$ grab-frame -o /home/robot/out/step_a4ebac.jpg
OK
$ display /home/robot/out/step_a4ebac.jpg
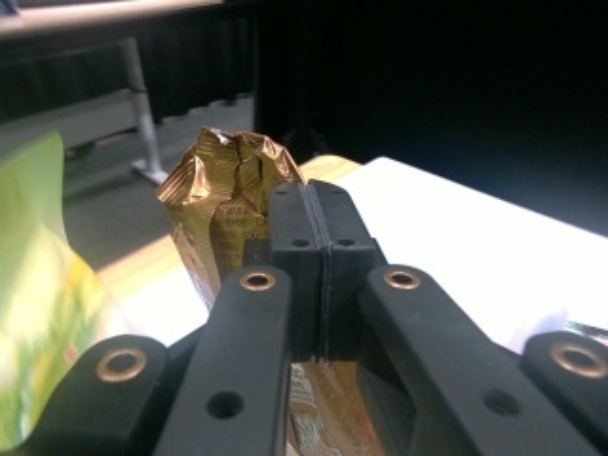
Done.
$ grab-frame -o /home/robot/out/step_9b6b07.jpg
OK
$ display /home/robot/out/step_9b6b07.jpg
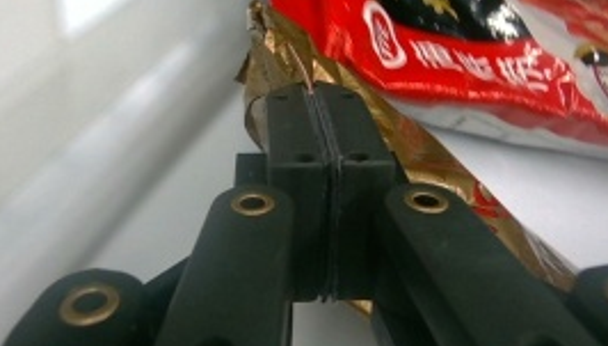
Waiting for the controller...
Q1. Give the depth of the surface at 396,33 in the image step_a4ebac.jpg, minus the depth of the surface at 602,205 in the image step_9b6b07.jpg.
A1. 0.890 m

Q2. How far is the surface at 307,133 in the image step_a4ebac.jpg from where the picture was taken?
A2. 1.479 m

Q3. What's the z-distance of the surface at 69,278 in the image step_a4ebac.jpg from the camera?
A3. 0.132 m

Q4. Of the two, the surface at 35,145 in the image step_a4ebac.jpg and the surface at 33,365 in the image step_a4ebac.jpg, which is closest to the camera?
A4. The surface at 33,365 in the image step_a4ebac.jpg

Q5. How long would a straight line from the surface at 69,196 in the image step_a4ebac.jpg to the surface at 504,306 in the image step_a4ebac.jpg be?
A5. 1.708 m

